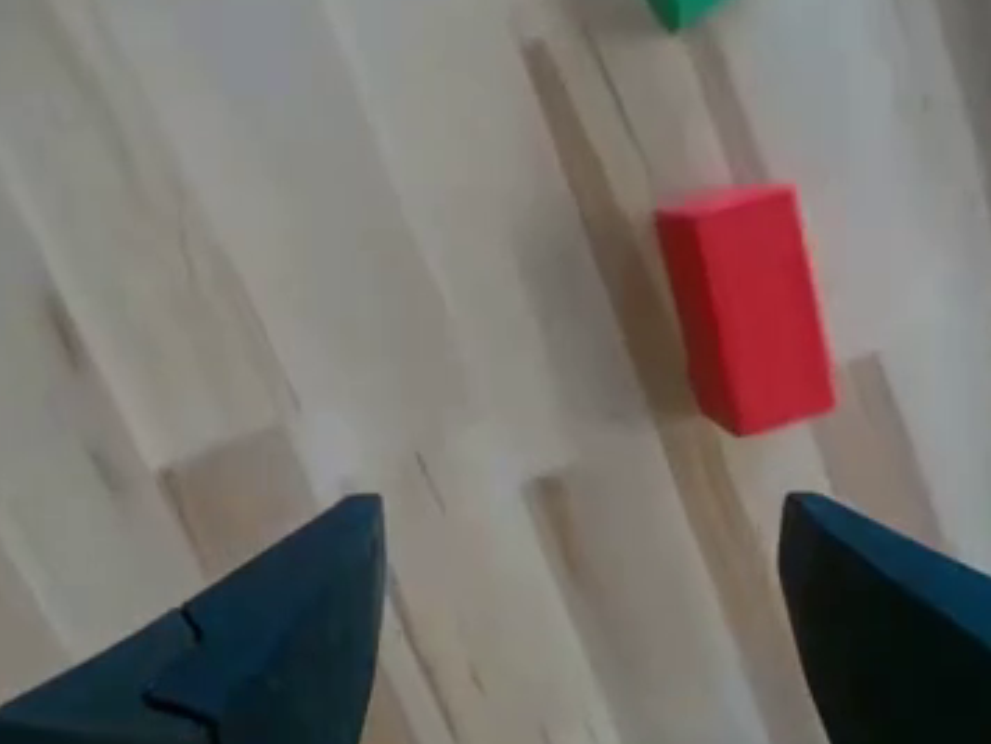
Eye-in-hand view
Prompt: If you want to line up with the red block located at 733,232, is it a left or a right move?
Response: Right.

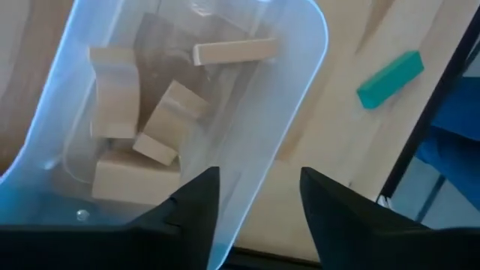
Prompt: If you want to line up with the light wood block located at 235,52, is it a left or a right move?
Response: Left.

